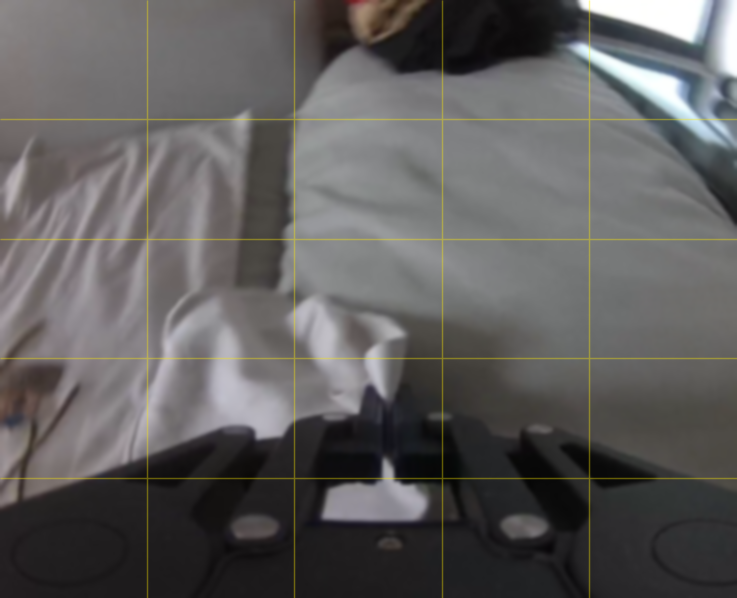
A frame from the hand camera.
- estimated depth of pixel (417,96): 34 centimeters
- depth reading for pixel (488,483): 7 centimeters
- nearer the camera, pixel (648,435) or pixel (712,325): Pixel (648,435)
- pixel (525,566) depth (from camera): 5 centimeters
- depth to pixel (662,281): 17 centimeters
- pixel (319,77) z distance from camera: 48 centimeters
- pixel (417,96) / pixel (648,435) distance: 30 centimeters
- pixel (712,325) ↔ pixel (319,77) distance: 47 centimeters
